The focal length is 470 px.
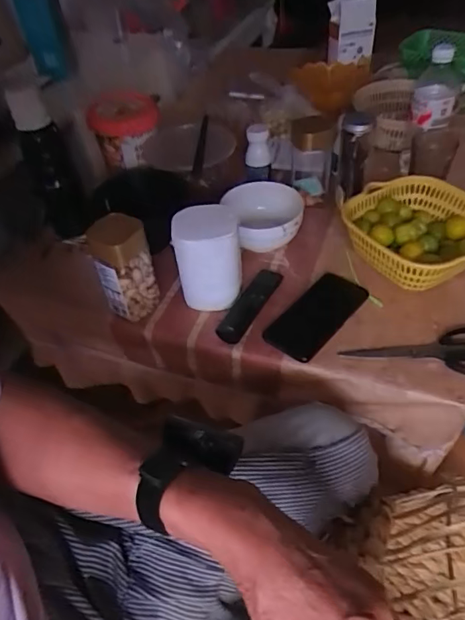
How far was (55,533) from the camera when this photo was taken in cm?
42.1

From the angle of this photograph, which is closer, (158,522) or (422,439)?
(158,522)

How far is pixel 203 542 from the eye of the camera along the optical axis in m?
0.329

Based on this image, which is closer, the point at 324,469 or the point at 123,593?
the point at 123,593

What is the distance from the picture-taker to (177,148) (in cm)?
83.7

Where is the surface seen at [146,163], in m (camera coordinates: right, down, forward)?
(-0.158, -0.268, 0.864)

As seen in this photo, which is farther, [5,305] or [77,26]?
[77,26]

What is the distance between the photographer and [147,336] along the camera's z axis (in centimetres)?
68.4

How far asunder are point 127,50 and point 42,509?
118.2 centimetres

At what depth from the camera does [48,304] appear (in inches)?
28.50

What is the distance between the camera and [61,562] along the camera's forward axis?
15.96 inches

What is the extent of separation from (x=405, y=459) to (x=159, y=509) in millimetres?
422

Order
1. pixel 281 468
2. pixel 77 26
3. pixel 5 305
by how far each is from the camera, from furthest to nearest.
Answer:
pixel 77 26 → pixel 5 305 → pixel 281 468

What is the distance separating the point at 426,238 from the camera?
27.46 inches

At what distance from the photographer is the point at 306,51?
4.945ft

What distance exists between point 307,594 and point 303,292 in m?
0.452

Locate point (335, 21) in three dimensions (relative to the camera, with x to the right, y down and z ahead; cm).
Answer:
(24.6, -68.8, 112.8)

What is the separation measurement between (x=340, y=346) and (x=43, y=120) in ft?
1.752

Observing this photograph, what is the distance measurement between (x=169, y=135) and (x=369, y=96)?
480 millimetres

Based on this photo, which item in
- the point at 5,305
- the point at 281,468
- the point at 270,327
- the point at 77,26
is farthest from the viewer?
the point at 77,26

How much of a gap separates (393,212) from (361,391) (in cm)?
29.1

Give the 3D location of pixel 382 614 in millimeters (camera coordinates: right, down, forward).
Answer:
(94, 191, 297)

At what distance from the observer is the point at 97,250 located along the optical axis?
0.612 meters
